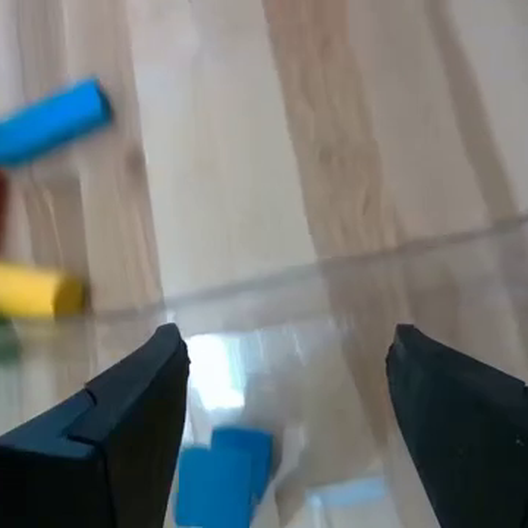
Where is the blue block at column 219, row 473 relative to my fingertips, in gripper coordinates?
20 mm left; 91 mm down; 59 mm forward
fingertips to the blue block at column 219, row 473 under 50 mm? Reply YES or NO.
NO
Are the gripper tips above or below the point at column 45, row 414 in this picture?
above
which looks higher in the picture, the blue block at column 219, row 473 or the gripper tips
the gripper tips
